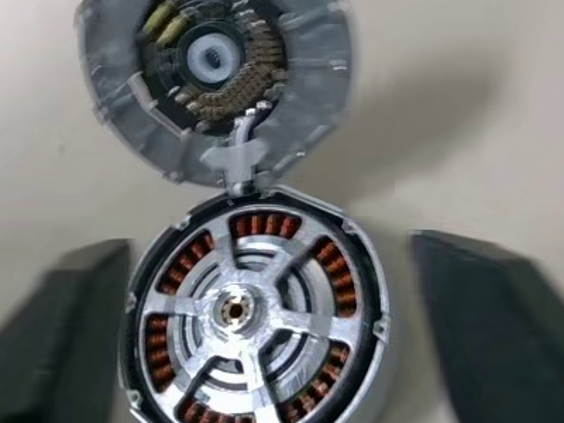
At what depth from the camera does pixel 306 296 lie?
0.585ft

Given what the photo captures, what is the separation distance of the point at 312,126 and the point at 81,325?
0.392ft

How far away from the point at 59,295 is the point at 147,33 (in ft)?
0.397

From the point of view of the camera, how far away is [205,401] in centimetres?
17.2

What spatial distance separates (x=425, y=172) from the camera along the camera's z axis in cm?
20.6

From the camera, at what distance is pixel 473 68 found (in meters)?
0.215

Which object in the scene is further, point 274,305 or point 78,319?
point 274,305

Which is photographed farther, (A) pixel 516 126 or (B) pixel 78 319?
(A) pixel 516 126

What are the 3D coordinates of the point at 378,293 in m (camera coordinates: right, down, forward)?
(0.029, 0.025, 0.172)

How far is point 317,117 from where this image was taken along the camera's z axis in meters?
0.177

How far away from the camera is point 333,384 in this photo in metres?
0.164

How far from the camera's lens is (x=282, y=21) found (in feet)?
0.545

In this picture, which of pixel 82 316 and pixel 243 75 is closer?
pixel 82 316

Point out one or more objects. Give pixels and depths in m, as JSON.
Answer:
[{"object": "lid", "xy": [210, 52], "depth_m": 0.176}, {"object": "motor housing", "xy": [255, 330], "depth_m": 0.175}]

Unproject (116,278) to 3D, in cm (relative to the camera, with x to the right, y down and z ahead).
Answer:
(-2.8, 1.2, 9.2)

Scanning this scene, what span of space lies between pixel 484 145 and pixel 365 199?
0.044 metres

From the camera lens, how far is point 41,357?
66mm

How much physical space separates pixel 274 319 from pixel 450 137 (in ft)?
0.306
